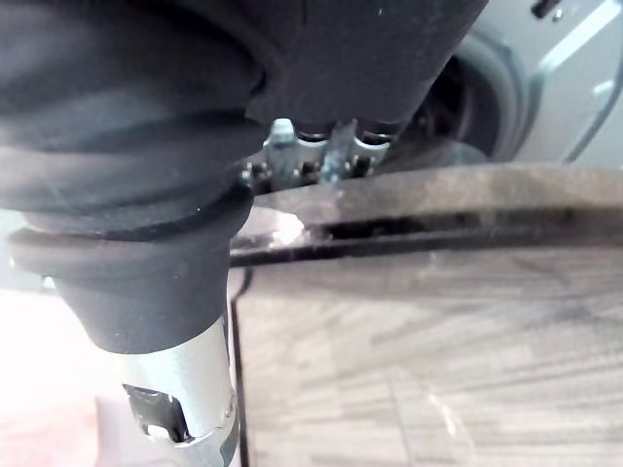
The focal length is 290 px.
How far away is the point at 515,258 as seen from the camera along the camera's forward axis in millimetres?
108

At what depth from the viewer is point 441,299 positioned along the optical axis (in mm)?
117

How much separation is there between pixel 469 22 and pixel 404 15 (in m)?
0.012

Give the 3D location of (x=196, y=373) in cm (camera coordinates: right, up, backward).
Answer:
(-3.2, -3.8, -8.8)

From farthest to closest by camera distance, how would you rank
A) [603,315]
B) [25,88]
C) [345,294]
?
[345,294] > [603,315] > [25,88]

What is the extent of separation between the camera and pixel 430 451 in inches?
4.63

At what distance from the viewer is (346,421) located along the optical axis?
180 millimetres

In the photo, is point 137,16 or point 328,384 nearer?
point 137,16

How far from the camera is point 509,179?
0.111m

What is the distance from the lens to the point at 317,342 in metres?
0.147

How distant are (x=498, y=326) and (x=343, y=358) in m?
0.066

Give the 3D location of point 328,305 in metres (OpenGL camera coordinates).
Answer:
(0.012, -0.029, -0.144)

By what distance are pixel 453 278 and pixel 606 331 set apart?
1.92 inches

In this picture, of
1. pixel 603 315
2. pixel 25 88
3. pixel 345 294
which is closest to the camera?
pixel 25 88

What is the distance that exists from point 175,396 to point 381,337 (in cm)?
8.2

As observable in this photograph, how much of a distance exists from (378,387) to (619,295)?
9.4 centimetres

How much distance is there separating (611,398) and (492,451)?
0.149 ft

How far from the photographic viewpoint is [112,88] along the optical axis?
0.113ft

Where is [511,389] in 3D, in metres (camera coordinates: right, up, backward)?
(0.070, -0.049, -0.099)

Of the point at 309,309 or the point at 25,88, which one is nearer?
the point at 25,88

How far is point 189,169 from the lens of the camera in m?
0.046

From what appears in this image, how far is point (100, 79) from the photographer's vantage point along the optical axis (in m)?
0.034

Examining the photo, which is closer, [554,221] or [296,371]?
[554,221]
